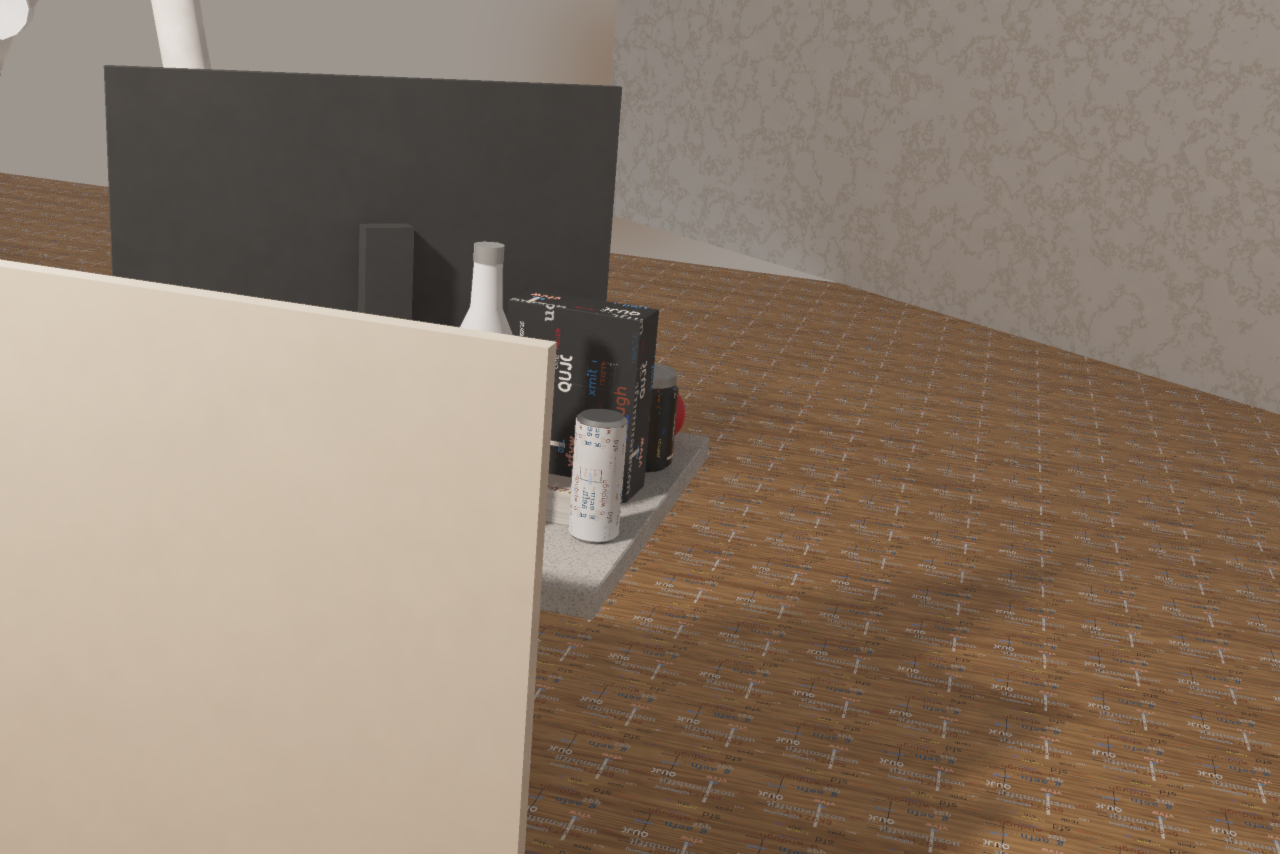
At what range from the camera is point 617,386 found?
5.000 ft

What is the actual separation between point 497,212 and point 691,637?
1.287 metres

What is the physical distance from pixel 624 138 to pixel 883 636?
474.4cm

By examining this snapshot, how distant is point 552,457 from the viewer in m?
1.575

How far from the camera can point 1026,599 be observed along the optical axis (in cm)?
298.1

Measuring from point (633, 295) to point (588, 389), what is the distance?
13.032 ft

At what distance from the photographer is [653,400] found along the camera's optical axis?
1.630 meters

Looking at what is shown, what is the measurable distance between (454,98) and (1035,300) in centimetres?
408.7

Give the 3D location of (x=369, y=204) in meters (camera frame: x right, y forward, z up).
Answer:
(-0.300, 1.535, 0.247)

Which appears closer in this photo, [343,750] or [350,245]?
[343,750]

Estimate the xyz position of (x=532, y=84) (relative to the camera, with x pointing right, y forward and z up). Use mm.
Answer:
(-123, 1579, 391)

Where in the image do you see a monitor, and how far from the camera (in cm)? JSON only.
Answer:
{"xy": [359, 186], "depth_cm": 152.4}

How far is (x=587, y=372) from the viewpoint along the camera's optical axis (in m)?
1.532

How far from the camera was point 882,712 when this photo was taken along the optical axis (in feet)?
8.079

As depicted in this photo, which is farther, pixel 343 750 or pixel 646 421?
pixel 646 421

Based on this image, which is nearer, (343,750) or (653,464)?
(343,750)

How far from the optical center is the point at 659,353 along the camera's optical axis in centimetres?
467.3

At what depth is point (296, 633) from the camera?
1162 mm
